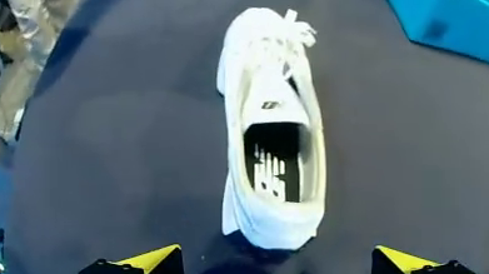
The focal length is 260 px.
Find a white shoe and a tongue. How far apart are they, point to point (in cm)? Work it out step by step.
White shoe: pixel (254, 63), depth ≈ 21.8 cm
Tongue: pixel (274, 103), depth ≈ 20.0 cm
Gap in the image plane ≈ 4.3 cm
Depth gap = 21.8 − 20.0 = 1.8 cm
Distance = √(gap in the image plane² + depth gap²) = √(4.3² + 1.8²) = 4.7 cm
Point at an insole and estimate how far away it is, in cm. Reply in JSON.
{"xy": [274, 142], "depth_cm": 22.4}
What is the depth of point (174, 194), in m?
0.258
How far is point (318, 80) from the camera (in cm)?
33.4
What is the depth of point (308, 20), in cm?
37.8
